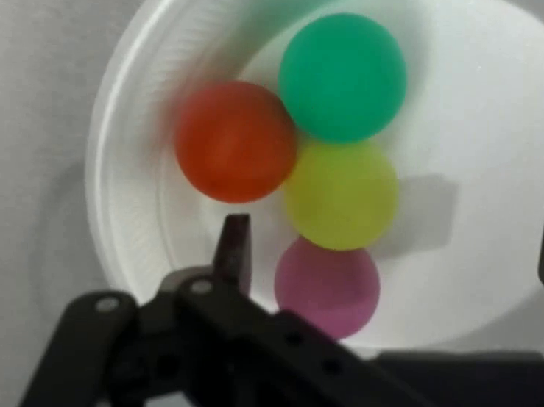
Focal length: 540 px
Query: To put the red-orange ball seen at (235, 141) on the opposite side of the green ball seen at (343, 78) in the camera's view, should it be moved left or right?
Result: right
Query: If I tell you to grab whichever is farther right in the image, which do you take, the red-orange ball seen at (235, 141) or the purple ball seen at (327, 286)?
Result: the purple ball
Query: Which half of the photo would a careless crop have to discard to lose the part of the flat white plate seen at (515, 117), right or left?
Result: right
